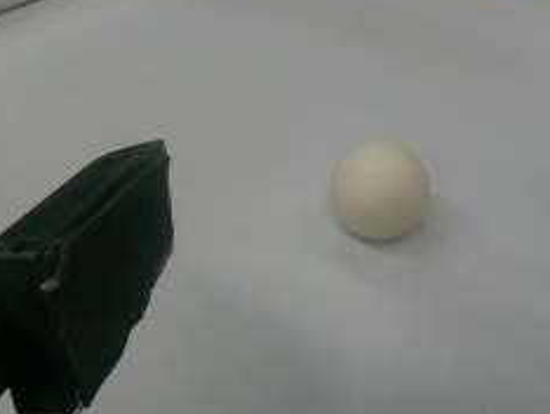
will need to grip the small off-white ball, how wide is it 1.5 inches.
